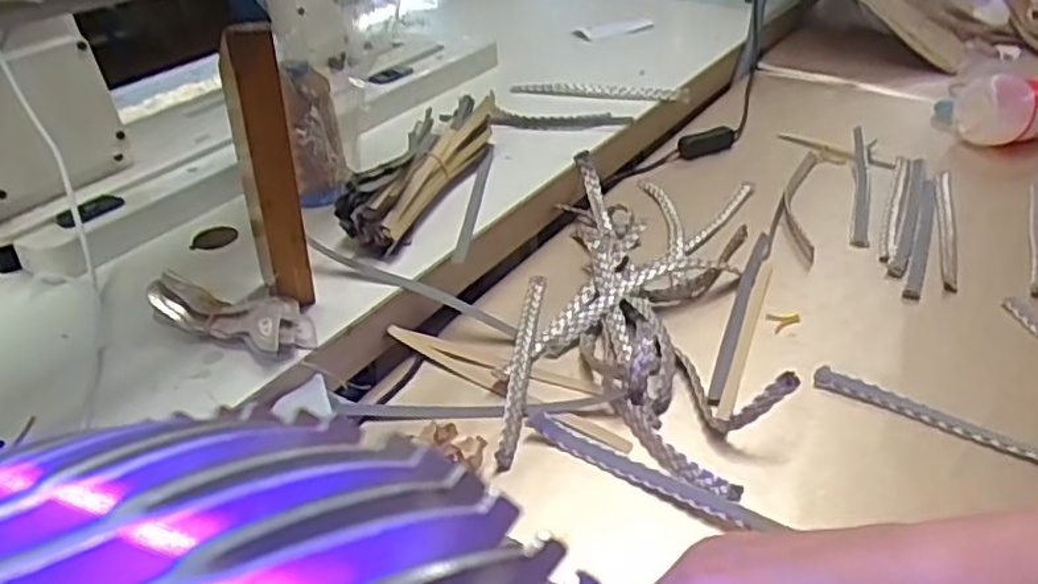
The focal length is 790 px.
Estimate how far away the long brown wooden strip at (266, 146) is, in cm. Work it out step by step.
Edges: (240, 24), (289, 297)
Physical span across the line of sight: about 17.4 cm
Span in the image = sqrt((289 - 240)^2 + (297 - 24)^2) = 277 px
Depth = focal length * physical span / span in the image = 790 * 17.4 / 277 = 49.6 cm
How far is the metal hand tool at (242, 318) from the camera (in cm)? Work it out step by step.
Edges: (146, 288), (316, 337)
Physical span across the line of sight: about 11.6 cm
Span in the image = sqrt((316 - 146)^2 + (337 - 288)^2) = 177 px
Depth = focal length * physical span / span in the image = 790 * 11.6 / 177 = 51.8 cm
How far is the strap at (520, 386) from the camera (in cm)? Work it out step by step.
Edges: (536, 276), (503, 472)
Physical span across the line of sight: about 13.3 cm
Span in the image = sqrt((536 - 503)^2 + (472 - 276)^2) = 199 px
Depth = focal length * physical span / span in the image = 790 * 13.3 / 199 = 52.8 cm
